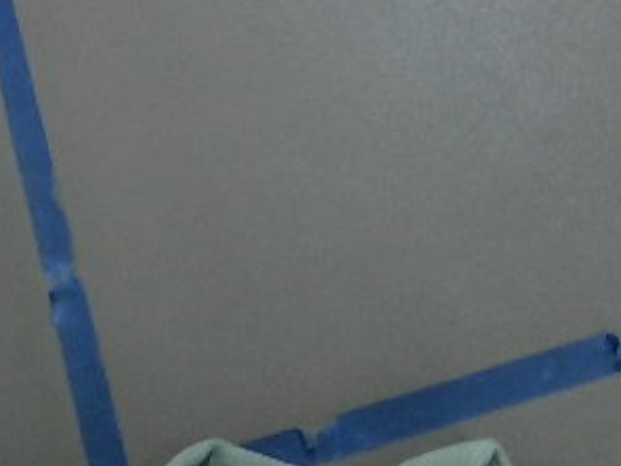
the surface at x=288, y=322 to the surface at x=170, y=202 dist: 5 centimeters
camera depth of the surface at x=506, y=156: 26 centimeters
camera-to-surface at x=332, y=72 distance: 27 centimeters
